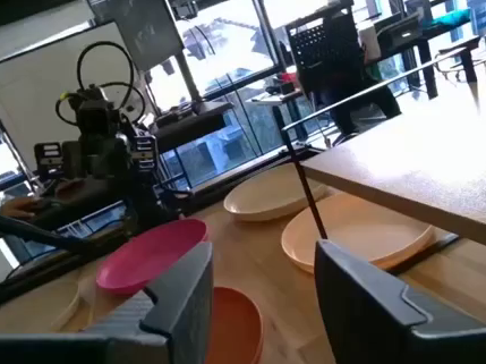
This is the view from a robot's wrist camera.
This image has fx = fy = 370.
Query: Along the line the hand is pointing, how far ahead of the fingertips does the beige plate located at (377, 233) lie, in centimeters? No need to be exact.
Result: 31
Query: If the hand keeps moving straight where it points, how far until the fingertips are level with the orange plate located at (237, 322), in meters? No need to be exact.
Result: 0.21
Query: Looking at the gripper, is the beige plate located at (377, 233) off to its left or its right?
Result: right
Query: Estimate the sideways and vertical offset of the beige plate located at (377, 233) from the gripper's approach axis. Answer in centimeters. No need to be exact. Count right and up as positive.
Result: 17, -15
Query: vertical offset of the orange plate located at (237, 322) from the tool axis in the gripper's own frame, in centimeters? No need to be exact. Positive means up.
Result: -20
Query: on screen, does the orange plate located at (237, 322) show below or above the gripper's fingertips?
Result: below
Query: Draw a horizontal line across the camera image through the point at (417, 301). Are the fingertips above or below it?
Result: above
